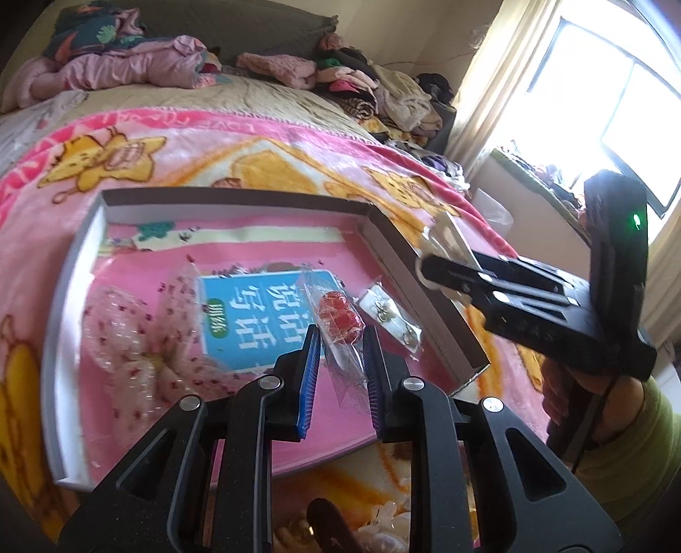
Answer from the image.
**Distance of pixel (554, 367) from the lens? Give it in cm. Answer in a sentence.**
I'd estimate 12.0 cm.

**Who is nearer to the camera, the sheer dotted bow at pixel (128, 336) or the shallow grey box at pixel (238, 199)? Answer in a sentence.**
The nearer one is the sheer dotted bow.

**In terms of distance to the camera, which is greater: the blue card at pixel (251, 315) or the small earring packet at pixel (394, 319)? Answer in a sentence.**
It's the small earring packet.

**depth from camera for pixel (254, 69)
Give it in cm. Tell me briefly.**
112.4 cm from the camera.

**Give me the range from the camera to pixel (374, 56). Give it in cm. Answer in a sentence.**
The camera is 165.4 cm from pixel (374, 56).

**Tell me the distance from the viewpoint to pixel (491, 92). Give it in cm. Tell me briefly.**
Roughly 118.8 cm.

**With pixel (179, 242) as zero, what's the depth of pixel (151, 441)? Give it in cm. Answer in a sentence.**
My estimate is -15.3 cm.

